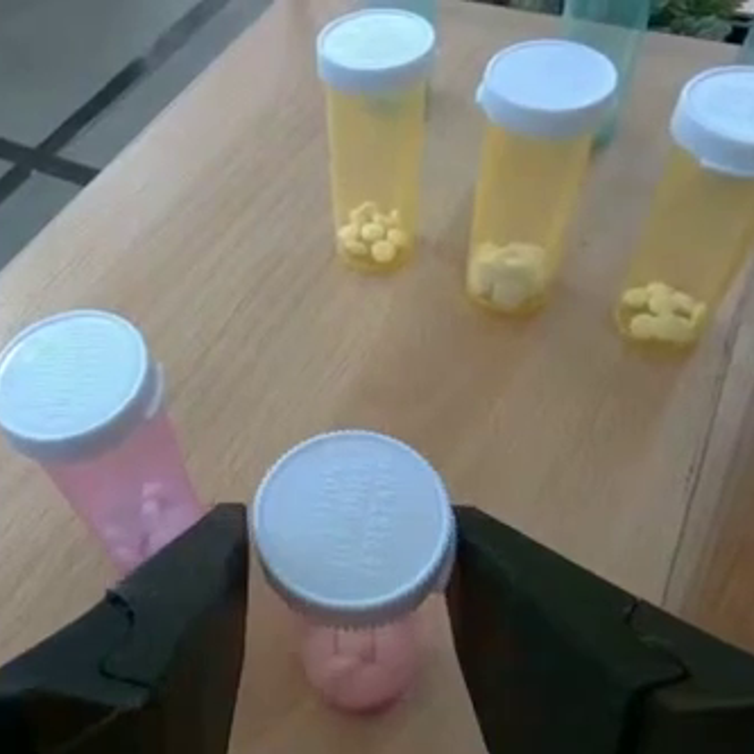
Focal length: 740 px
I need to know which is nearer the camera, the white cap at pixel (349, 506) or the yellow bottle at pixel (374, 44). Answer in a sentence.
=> In the comparison between the white cap at pixel (349, 506) and the yellow bottle at pixel (374, 44), the closer to the camera is the white cap.
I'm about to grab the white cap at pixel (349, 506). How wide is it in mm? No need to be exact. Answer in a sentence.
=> The true width of the white cap at pixel (349, 506) is 26 millimetres.
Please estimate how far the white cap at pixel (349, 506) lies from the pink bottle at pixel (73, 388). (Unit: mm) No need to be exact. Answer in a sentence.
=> The segment joining the white cap at pixel (349, 506) and the pink bottle at pixel (73, 388) has a length of 48 millimetres.
